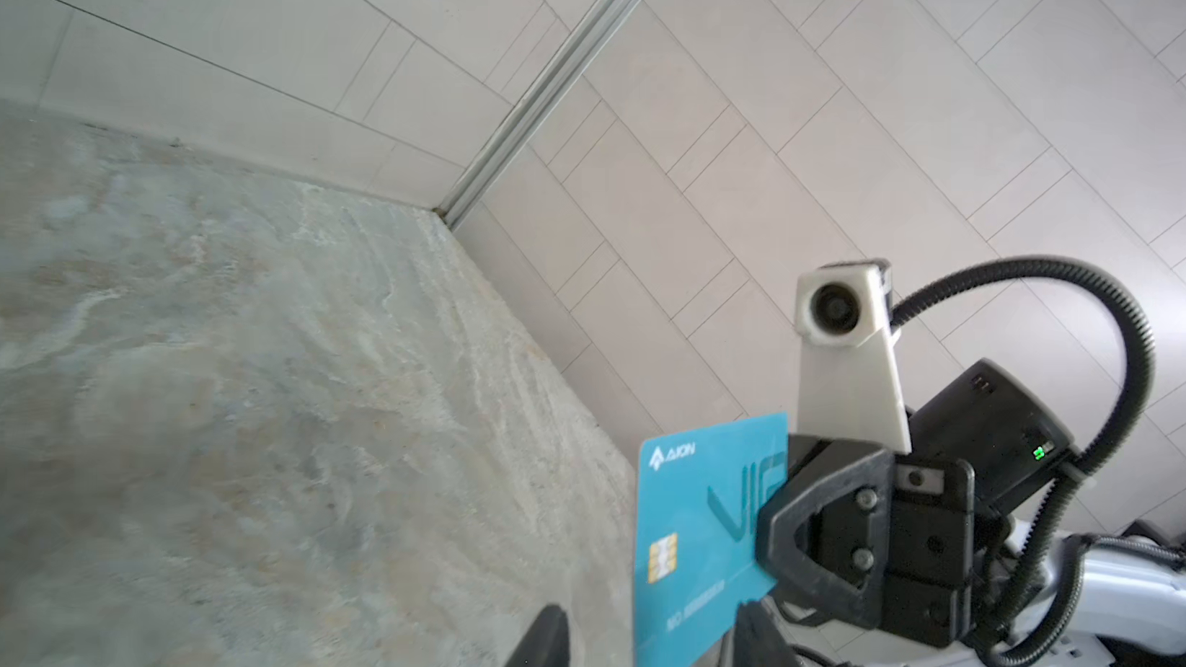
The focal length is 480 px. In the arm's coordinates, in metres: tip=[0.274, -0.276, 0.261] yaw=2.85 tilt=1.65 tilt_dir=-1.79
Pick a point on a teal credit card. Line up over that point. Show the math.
Teal credit card: at (709, 472)
Where the gripper would land: below the image
Offset right in the image ≈ 0.008 m
Offset up in the image ≈ 0.040 m
Image right, in the arm's axes = (cos(yaw), sin(yaw)) = (cos(2.85), sin(2.85)) = (-0.958, 0.287)
Image up, in the arm's axes = (-sin(yaw), cos(yaw)) = (-0.287, -0.958)
Move = offset right × image right + offset up × image up = 0.008 × (-0.958, 0.287) + 0.040 × (-0.287, -0.958) = (-0.019, -0.036) m
Target = tip + move = (0.274, -0.276) + (-0.019, -0.036) = (0.255, -0.312) m
Length of the move = √((-0.019)² + (-0.036)²) = 0.041 m
Lined up before the move (within 0.02 m)? 0.041 ≥ 0.02, so no
